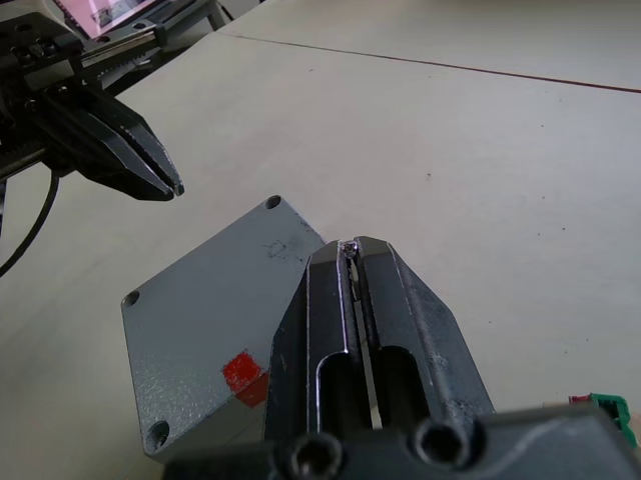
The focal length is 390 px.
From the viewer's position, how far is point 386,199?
0.708ft

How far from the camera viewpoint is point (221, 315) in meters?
0.122

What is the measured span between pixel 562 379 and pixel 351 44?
358 mm

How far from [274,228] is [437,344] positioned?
9.1 cm

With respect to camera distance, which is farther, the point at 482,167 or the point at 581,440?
the point at 482,167

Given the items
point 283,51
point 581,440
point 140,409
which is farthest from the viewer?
point 283,51

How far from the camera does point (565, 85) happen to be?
0.235 m

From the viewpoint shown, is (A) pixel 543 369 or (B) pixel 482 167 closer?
(A) pixel 543 369

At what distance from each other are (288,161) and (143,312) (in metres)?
0.159

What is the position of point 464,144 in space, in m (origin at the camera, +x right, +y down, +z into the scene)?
(0.084, -0.054, 0.229)

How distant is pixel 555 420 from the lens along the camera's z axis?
0.154 ft

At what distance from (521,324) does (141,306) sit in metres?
0.145

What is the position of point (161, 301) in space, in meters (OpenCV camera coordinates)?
(-0.062, 0.025, 0.152)

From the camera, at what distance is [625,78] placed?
21.5cm

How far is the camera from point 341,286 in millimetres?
84

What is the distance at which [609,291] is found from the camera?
0.468ft

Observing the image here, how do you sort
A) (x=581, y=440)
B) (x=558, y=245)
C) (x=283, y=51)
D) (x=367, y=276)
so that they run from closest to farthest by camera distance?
(x=581, y=440)
(x=367, y=276)
(x=558, y=245)
(x=283, y=51)

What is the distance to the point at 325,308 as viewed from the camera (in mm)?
74

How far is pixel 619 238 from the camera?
156 mm

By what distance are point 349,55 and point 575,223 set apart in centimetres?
28.0

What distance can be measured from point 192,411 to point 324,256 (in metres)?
0.067

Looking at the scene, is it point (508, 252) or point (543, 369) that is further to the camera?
point (508, 252)

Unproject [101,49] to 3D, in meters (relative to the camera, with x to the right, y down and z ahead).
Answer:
(-0.096, -0.082, 0.169)
